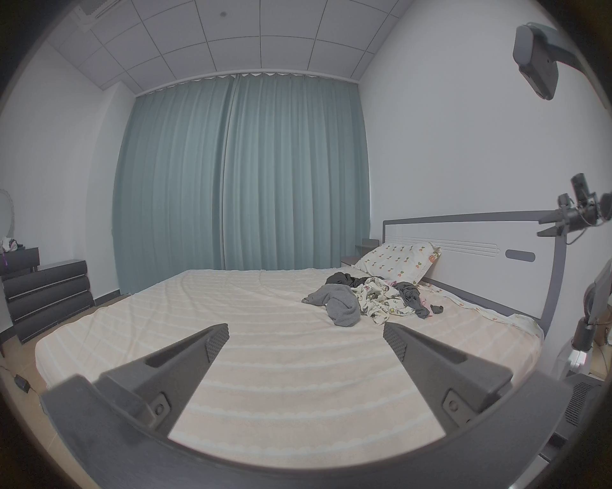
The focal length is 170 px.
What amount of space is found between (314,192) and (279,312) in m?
1.397

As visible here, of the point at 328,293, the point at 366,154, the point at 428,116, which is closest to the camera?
the point at 328,293

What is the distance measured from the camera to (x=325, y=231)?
5.978ft

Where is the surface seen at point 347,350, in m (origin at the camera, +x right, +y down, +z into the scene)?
(0.130, 0.322, 0.434)

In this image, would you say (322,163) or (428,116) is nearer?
(428,116)

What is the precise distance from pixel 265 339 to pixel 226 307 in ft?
1.070

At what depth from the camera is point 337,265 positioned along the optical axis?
1.939m

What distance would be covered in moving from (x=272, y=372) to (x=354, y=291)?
1.686 ft

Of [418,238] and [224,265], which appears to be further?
[224,265]

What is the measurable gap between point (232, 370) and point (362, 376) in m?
0.335

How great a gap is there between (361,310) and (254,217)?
4.580 ft

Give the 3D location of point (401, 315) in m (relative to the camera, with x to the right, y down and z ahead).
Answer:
(0.407, 0.301, 0.603)

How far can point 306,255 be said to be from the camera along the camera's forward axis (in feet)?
5.912

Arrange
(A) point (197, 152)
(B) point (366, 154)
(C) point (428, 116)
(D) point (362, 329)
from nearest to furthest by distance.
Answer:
(D) point (362, 329), (C) point (428, 116), (A) point (197, 152), (B) point (366, 154)

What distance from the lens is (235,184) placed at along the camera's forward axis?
1.604 meters

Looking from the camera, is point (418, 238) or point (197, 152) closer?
point (418, 238)

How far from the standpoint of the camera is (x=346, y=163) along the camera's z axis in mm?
1802

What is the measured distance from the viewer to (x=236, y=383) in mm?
303

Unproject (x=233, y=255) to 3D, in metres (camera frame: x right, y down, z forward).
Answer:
(-0.756, 0.124, 1.663)

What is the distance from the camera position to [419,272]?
87.5 centimetres

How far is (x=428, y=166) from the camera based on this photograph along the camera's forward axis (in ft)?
3.121

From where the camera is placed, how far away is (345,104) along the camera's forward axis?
1.732 meters

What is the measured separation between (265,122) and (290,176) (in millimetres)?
736
